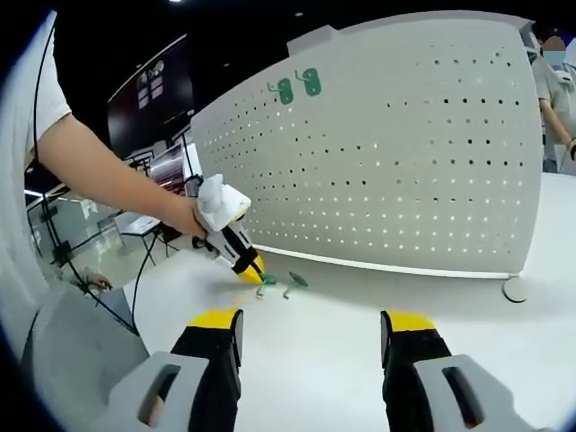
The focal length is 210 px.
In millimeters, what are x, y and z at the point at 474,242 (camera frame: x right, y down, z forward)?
(259, 39, 210)

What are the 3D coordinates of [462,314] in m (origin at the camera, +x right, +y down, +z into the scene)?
(0.220, 0.130, 0.180)

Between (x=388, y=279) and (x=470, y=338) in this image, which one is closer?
(x=470, y=338)

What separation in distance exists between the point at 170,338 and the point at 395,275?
1.288 ft

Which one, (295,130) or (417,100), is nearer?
(417,100)

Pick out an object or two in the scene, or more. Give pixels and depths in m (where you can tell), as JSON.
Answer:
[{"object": "green hooks", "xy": [270, 279], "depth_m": 0.381}, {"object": "pegboard", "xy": [406, 157], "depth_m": 0.235}, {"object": "person", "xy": [566, 98]}]

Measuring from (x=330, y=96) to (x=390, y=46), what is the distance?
11.6 centimetres

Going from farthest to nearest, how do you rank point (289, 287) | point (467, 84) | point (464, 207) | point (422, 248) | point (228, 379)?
1. point (289, 287)
2. point (422, 248)
3. point (464, 207)
4. point (467, 84)
5. point (228, 379)

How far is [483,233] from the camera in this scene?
0.197 meters

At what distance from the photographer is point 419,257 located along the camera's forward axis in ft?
0.905

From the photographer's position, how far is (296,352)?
0.728 ft

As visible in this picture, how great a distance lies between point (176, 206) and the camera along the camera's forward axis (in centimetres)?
31.4

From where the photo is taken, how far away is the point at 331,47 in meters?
0.225

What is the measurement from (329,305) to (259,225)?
25.5 centimetres

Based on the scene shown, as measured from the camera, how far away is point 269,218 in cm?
44.9

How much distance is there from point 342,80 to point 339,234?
0.247 meters

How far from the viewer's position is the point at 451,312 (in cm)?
19.3

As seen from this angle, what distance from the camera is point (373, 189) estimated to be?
0.284m
